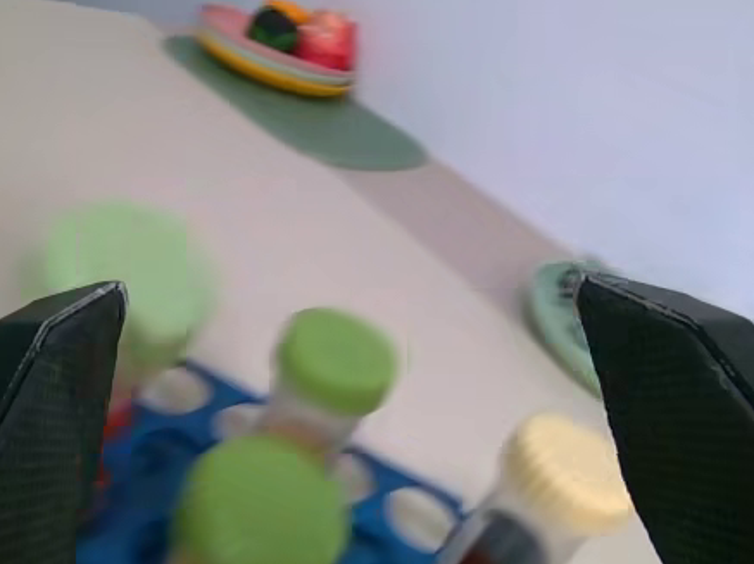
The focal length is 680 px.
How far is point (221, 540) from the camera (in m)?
0.126
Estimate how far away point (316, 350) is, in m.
0.187
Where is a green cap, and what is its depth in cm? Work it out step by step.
Position in the image: (259, 526)
Endpoints: (187, 480), (335, 563)
Size in pixels = sqrt((335 - 187)^2 + (563 - 480)^2) = 170 px
True size: about 3.3 cm
Distance from the camera = focal length * true size / size in pixels = 680 * 3.3 / 170 = 13.2 cm
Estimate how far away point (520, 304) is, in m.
0.514
